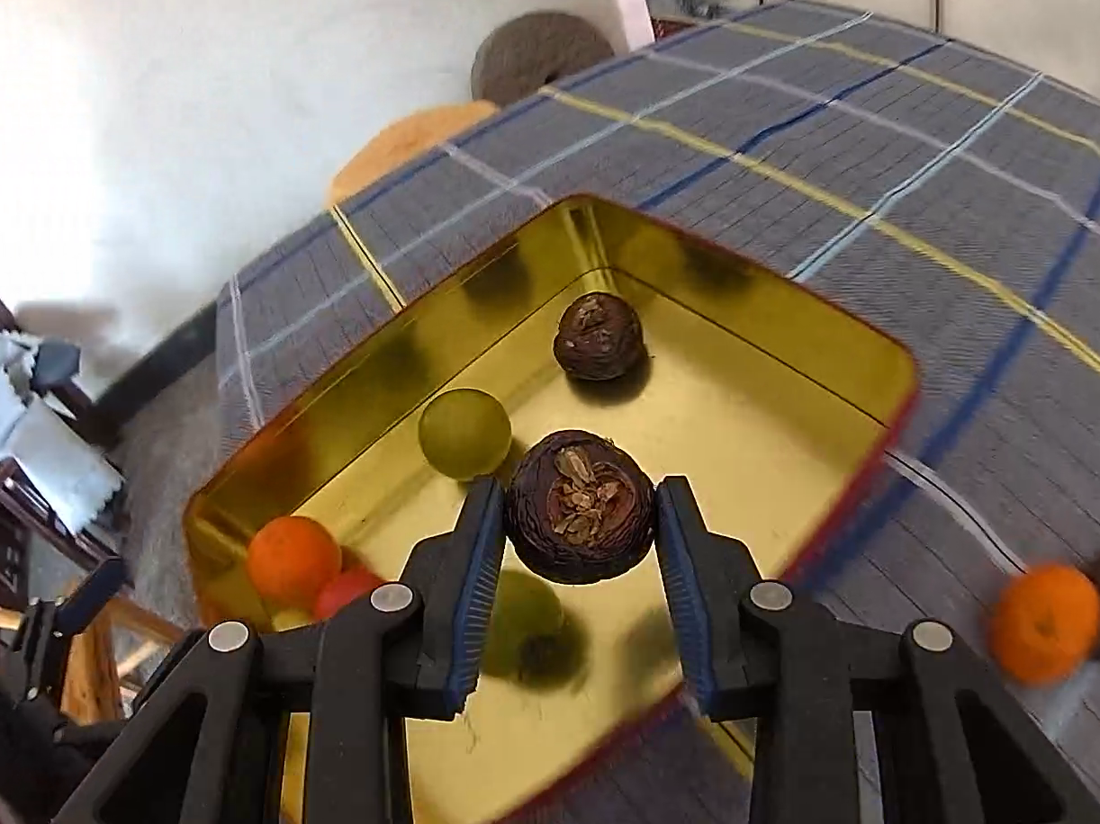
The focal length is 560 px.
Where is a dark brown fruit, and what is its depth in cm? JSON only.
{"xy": [579, 500], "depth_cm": 10.2}
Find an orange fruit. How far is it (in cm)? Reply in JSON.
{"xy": [293, 553], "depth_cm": 18.1}
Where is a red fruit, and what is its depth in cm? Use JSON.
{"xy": [334, 589], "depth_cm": 16.9}
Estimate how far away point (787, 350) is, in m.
0.204
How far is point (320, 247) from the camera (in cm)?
39.3
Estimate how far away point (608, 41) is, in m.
1.503
